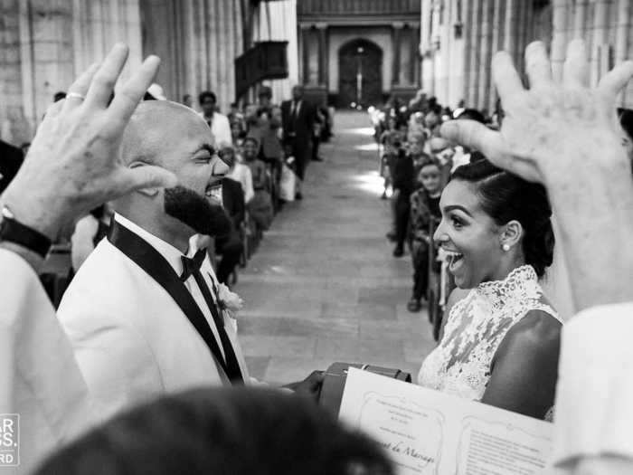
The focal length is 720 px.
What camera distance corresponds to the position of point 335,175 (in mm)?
18016

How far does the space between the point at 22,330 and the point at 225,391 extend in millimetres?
624

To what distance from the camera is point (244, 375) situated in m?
2.42

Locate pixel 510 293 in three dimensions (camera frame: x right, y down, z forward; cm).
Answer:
(59, 17, 220)

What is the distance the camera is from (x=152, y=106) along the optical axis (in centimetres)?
248

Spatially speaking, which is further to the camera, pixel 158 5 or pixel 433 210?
pixel 158 5

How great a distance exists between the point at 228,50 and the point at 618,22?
10.8 metres

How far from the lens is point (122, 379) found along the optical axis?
6.30 feet

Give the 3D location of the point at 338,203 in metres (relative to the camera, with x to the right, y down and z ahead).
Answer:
(0.45, -0.70, 14.66)

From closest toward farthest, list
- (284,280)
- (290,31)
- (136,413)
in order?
(136,413), (284,280), (290,31)

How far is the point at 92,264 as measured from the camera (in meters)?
2.19

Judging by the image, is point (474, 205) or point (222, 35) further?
point (222, 35)

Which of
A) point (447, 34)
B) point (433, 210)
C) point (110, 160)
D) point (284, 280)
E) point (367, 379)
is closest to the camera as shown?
point (110, 160)

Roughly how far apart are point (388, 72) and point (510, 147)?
1482 inches

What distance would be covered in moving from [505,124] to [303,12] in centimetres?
3696

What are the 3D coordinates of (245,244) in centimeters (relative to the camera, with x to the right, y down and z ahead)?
(-99, 10, 1002)

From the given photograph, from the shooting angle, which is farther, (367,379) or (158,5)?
(158,5)

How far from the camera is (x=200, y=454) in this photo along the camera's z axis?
0.56m

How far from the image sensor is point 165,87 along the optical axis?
53.4ft

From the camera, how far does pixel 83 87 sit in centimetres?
130

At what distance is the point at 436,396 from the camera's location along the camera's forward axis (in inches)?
60.2

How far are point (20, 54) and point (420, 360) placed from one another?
6.48 m

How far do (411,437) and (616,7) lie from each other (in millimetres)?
8487
